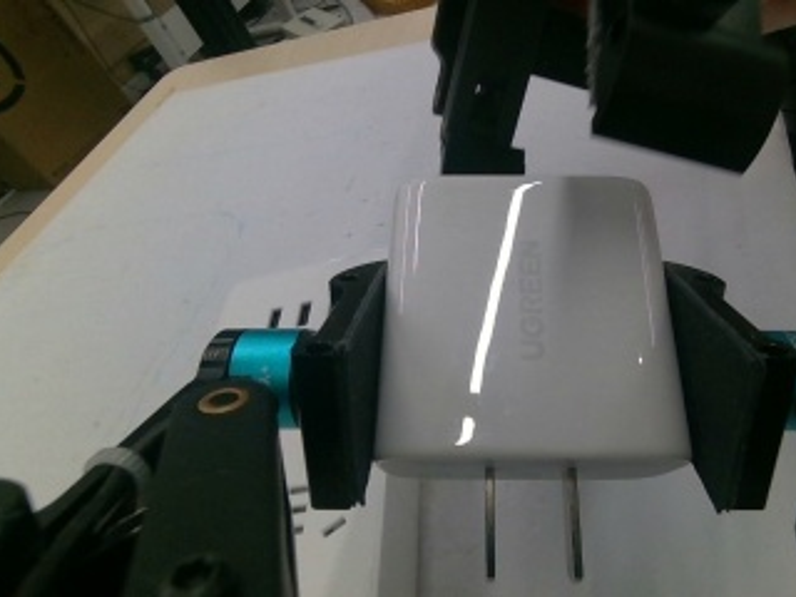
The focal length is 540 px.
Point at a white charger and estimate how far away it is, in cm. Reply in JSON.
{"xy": [533, 384], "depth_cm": 7.3}
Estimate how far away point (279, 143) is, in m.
0.394
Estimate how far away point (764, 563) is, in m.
0.153
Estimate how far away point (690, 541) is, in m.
0.162
